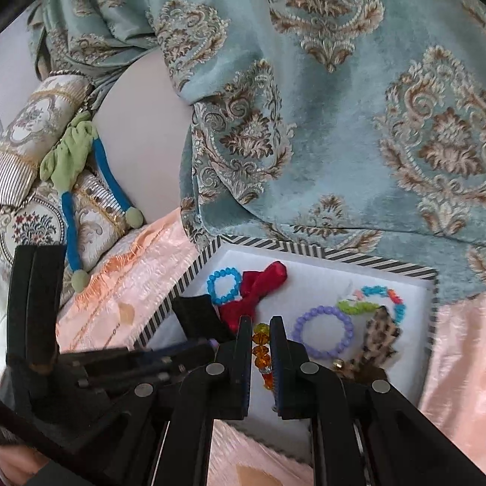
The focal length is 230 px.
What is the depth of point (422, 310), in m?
0.207
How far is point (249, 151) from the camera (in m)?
0.351
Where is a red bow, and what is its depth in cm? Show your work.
Position in the image: (256, 286)
Opposite edges: (226, 324), (276, 261)
Size in the image = √((276 - 226)² + (324 - 261)²) = 80 px
True size ≈ 10.0 cm
Depth = focal length × true size / size in the image = 230 × 10.0 / 80 = 28.8 cm
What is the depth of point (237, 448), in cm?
17.7
